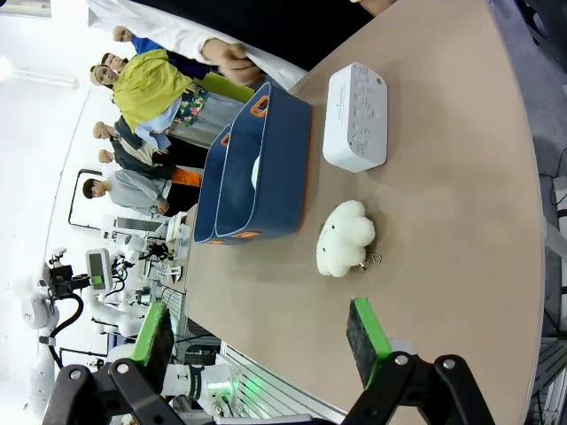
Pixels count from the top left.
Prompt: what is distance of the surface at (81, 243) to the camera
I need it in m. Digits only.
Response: 4.498

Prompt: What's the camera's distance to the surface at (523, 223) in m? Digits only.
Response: 0.223

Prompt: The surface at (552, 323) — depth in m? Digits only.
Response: 0.810

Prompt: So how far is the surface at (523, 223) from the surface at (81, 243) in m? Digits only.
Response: 5.534

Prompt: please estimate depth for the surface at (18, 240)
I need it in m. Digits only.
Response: 3.796

